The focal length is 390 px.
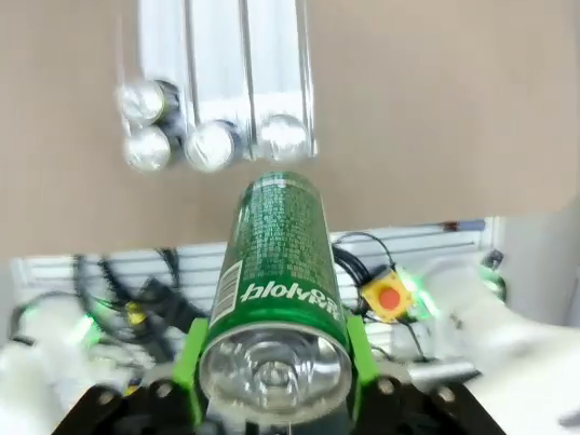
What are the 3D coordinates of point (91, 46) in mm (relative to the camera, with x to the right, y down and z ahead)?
(-285, -245, 479)

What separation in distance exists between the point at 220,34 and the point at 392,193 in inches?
12.94

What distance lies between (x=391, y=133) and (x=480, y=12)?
9.57 inches

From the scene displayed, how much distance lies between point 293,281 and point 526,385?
434 millimetres

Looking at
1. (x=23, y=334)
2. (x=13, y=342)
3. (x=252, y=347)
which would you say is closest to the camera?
(x=252, y=347)

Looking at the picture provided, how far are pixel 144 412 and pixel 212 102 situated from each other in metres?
0.47

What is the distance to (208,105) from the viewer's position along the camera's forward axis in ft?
1.65

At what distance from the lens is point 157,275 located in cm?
73.2

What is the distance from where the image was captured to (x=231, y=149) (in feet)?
1.28

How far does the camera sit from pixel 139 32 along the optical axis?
0.48 metres

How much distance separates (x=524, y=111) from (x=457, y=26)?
173mm

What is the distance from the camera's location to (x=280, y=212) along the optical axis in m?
0.19

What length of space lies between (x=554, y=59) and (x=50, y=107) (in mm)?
804

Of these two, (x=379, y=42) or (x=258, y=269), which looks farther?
(x=379, y=42)

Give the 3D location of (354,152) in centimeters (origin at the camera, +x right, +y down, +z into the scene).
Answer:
(9.0, -9.0, 53.9)

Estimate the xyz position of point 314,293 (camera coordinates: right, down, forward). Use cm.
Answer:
(0.9, 2.6, 13.4)

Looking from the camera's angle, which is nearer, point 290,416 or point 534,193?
point 290,416

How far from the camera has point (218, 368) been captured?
114mm

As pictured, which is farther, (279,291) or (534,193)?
(534,193)

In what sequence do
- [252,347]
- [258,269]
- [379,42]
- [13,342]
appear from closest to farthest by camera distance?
[252,347] → [258,269] → [379,42] → [13,342]

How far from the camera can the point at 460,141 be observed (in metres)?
0.54

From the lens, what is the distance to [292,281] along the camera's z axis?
0.14 metres

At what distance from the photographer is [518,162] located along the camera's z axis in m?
0.55
